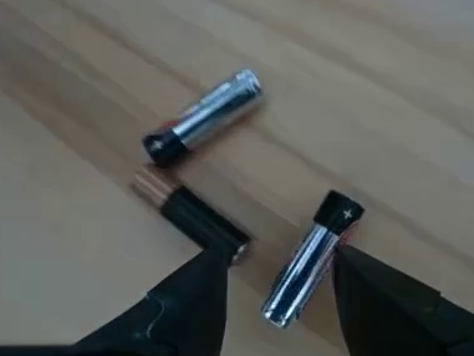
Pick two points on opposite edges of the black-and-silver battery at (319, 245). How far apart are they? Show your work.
Actual size ≈ 4.9 cm
Opposite edges: (274, 323), (348, 198)
Size in the image = sqrt((348 - 274)^2 + (323 - 198)^2) = 145 px
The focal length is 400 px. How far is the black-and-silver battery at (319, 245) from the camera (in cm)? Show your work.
Depth = focal length * actual size / size in the image = 400 * 4.9 / 145 = 13.5 cm
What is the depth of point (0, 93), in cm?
18.1
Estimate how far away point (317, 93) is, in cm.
15.2
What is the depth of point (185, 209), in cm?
14.5
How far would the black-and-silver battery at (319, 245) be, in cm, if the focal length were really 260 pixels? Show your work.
Depth = focal length * actual size / size in the image = 260 * 4.9 / 145 = 8.8 cm
